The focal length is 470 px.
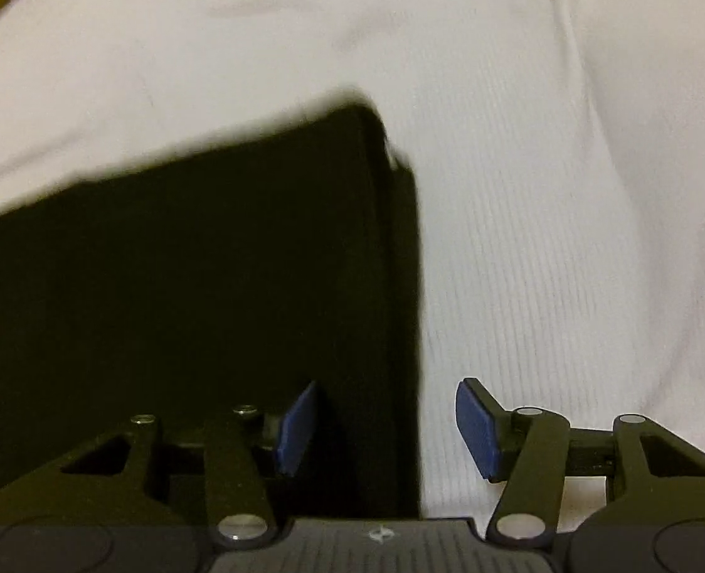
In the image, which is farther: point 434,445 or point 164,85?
point 164,85

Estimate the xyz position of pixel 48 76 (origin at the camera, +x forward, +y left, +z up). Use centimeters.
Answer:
(48.7, 41.2, 27.7)

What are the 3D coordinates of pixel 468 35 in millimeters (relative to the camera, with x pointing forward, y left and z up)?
(249, -67, 152)

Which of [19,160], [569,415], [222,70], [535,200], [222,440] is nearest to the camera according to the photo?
[222,440]

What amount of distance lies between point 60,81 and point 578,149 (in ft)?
1.87

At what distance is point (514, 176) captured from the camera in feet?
0.67

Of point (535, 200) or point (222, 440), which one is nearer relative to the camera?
point (222, 440)

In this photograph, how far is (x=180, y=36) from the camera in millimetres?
385

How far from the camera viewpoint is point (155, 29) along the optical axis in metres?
0.41

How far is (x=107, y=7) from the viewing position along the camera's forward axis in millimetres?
525

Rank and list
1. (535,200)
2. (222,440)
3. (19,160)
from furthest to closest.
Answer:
1. (19,160)
2. (535,200)
3. (222,440)

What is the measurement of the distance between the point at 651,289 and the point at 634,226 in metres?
0.03

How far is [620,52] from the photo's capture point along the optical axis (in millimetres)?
191

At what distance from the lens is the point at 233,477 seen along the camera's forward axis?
7.2 cm

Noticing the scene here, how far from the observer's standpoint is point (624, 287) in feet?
0.55

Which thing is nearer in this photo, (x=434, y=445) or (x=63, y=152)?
(x=434, y=445)

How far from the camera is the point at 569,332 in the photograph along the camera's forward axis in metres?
0.17

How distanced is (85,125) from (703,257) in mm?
480

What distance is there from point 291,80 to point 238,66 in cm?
6.3

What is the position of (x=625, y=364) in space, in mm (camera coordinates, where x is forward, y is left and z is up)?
(158, -104, -30)

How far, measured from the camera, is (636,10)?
7.27 inches

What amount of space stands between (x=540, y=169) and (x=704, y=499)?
0.18m

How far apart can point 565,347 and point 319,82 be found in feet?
0.71
